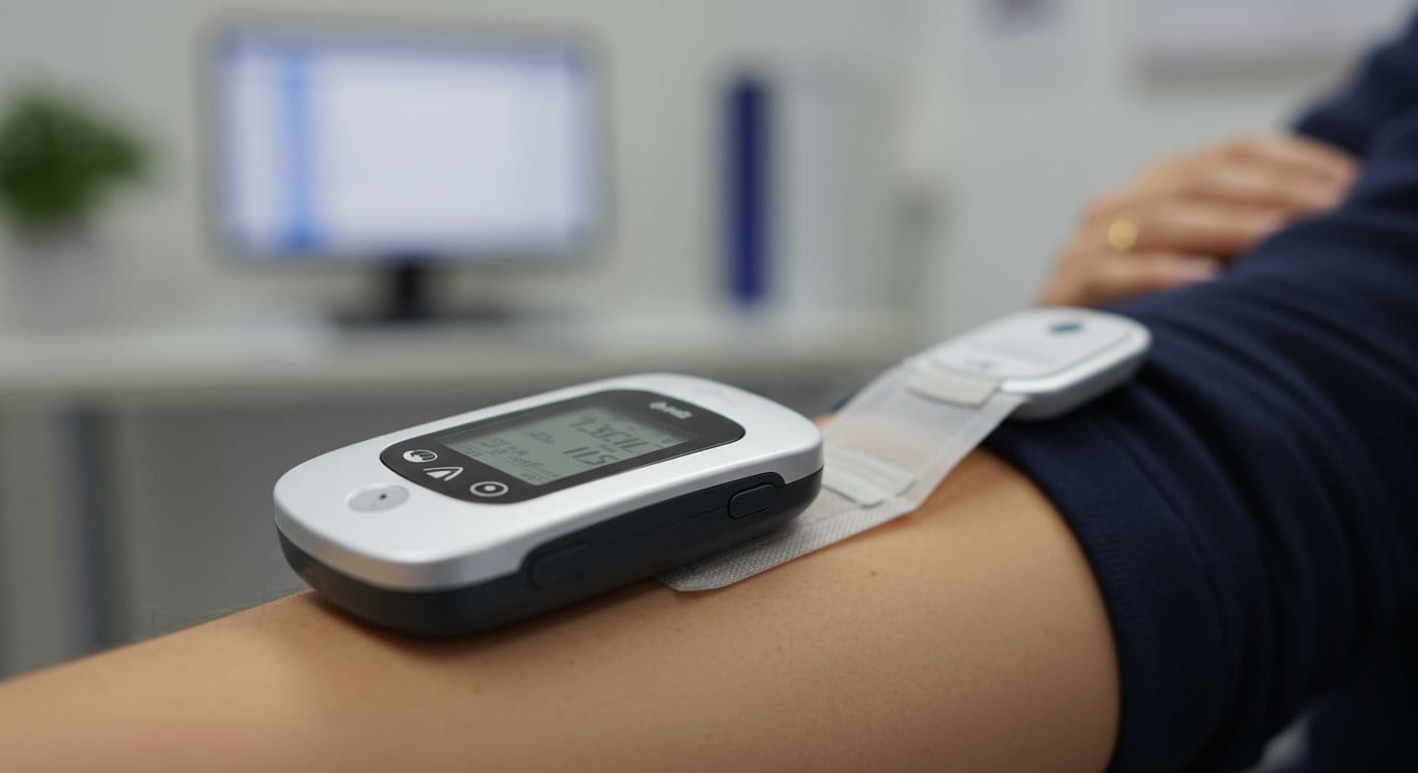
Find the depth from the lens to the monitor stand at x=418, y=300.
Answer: 1.87 m
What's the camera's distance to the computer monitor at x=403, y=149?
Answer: 1.82 m
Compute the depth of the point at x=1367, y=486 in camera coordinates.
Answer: 0.72 m
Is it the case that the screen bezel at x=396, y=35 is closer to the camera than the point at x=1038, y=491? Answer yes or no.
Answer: No
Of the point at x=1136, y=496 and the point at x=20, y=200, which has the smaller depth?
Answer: The point at x=1136, y=496
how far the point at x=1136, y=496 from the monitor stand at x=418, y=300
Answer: 1.33 m
